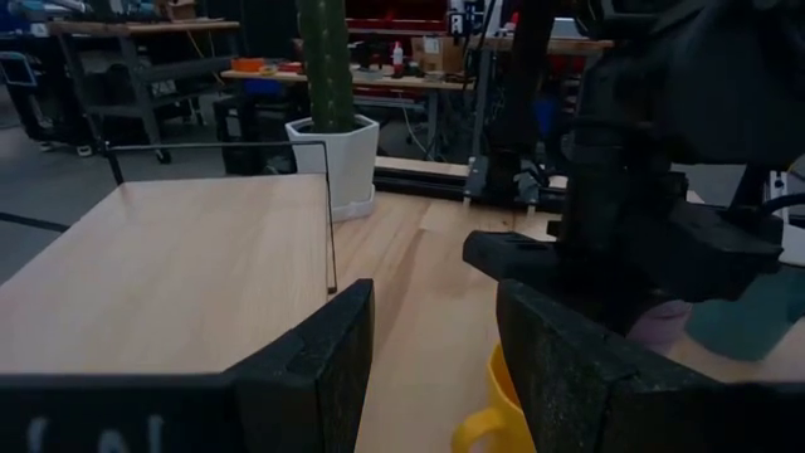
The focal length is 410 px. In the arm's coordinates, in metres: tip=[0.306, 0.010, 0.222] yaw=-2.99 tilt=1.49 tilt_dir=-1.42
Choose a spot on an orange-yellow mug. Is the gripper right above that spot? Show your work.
Orange-yellow mug: at (498, 422)
Going straight down, the gripper lands: below the image
Error right in the image ≈ 0.053 m
Error up in the image ≈ 0.085 m
Image right, in the arm's axes = (cos(yaw), sin(yaw)) = (cos(-2.99), sin(-2.99)) = (-0.989, -0.151)
Image up, in the arm's axes = (-sin(yaw), cos(yaw)) = (0.151, -0.989)
Move = error right × image right + error up × image up = 0.053 × (-0.989, -0.151) + 0.085 × (0.151, -0.989) = (-0.040, -0.092) m
Goal = tip + move = (0.306, 0.010) + (-0.040, -0.092) = (0.266, -0.082) m
Distance to move = √((-0.040)² + (-0.092)²) = 0.100 m
Lined up (within 0.02 m)? 0.100 ≥ 0.02, so no
